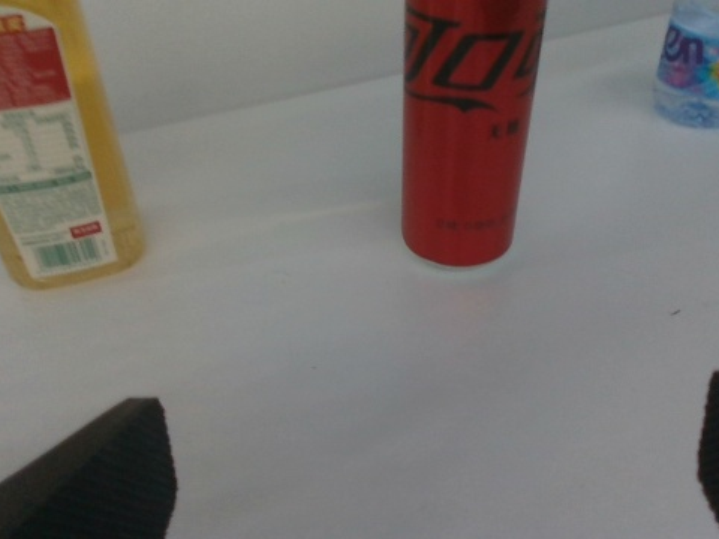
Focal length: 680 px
Question: Identify whichever of the juice bottle located at (39,150) and the spot at (328,159) lies farther from the camera.
Answer: the spot at (328,159)

Question: Okay, how far behind the can located at (469,135) does the spot at (656,57) sit? Measure in centimeters. No need to be exact.
Answer: 25 centimeters

Question: Now find how far the juice bottle located at (39,150) is from the can located at (469,135). Measure in centimeters. No need to be exact.
Answer: 17 centimeters

Question: How far is the spot at (493,229) from me, looking through this camera? Measure in centimeters. No need to be exact.
Answer: 31 centimeters

